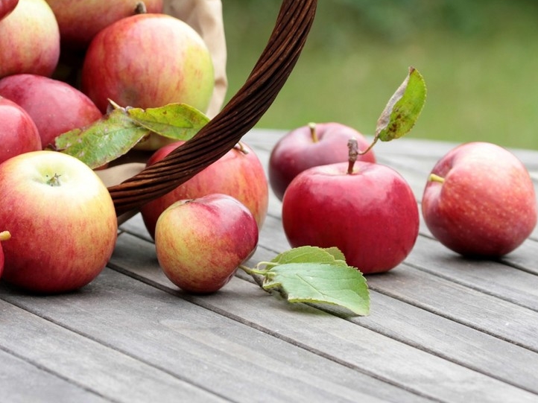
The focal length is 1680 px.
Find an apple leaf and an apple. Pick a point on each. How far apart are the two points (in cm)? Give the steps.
Apple leaf: pixel (314, 278), depth ≈ 81.2 cm
Apple: pixel (51, 220), depth ≈ 81.2 cm
Gap in the image plane ≈ 13.0 cm
Depth gap = 81.2 - 81.2 = 0.0 cm
Straight-line distance = √(gap in the image plane² + depth gap²) = √(13.0² + 0.0²) = 13.0 cm
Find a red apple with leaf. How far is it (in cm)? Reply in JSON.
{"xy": [361, 197], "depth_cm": 86.5}
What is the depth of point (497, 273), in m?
0.89
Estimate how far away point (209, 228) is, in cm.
81.9
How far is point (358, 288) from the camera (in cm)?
79.8
